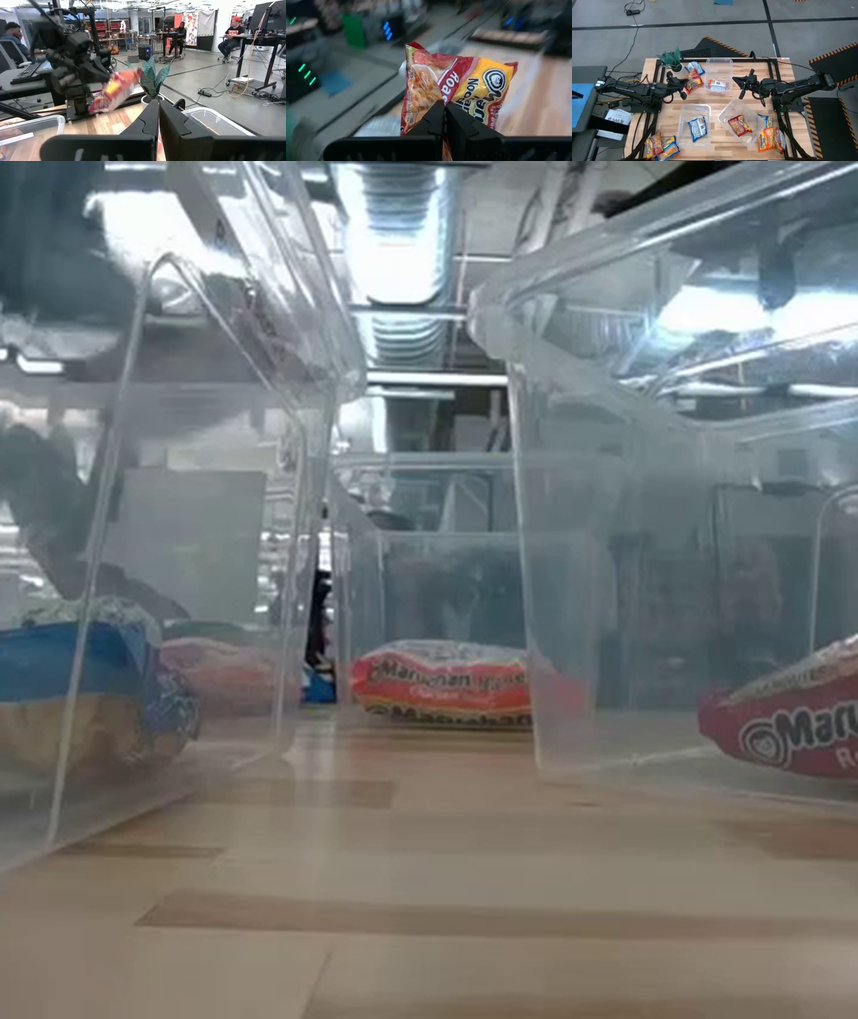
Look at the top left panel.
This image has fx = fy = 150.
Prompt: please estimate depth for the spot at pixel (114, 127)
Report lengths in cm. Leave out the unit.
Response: 56

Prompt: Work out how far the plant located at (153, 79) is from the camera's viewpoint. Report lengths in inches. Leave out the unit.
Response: 22

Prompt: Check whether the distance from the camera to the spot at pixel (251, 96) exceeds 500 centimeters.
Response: no

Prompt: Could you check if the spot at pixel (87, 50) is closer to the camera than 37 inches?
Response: yes

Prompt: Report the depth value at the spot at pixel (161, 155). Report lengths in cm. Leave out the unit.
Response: 43

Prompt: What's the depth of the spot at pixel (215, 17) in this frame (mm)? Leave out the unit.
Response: 5579

